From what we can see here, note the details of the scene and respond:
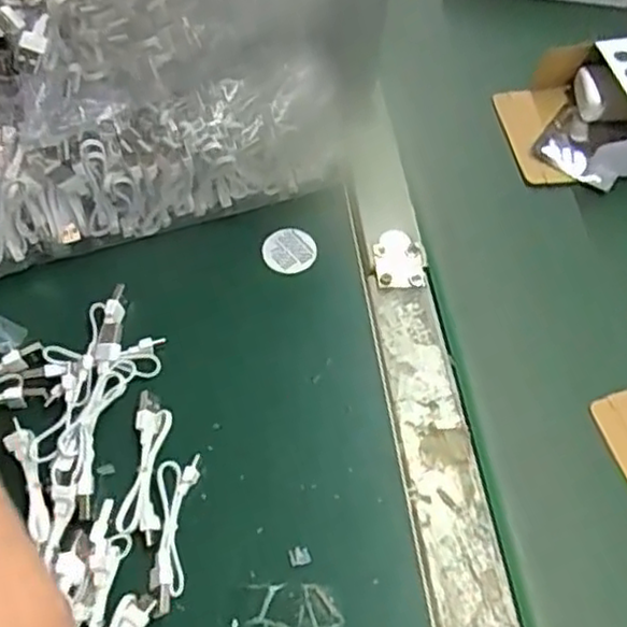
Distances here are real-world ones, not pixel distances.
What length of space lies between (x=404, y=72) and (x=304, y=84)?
32.1cm

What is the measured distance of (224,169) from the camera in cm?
45.4

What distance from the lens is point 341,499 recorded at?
402 millimetres

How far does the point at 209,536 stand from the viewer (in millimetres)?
391

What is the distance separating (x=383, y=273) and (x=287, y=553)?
18.3 cm

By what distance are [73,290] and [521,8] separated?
456 mm

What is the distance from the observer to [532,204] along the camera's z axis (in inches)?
20.94

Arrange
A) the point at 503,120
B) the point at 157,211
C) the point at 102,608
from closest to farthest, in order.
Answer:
the point at 102,608, the point at 157,211, the point at 503,120

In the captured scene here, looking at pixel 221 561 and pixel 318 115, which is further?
pixel 318 115

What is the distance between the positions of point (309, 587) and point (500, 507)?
111 mm

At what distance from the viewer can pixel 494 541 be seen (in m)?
0.402

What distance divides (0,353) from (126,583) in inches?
5.80

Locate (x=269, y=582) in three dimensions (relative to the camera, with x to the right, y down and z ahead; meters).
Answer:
(-0.022, 0.133, 0.381)

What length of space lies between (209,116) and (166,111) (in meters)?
0.025

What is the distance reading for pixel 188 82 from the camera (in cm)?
42.4

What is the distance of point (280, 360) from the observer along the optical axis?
44.5cm

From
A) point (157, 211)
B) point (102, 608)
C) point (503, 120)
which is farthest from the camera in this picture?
point (503, 120)

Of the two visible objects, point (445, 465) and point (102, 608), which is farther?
point (445, 465)

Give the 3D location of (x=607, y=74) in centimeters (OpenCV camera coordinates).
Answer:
(21.5, -17.4, 53.7)

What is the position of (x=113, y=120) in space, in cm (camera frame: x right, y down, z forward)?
(-11.4, -11.0, 41.8)

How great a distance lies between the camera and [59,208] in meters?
0.447

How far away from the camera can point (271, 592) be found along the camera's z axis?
1.242 feet
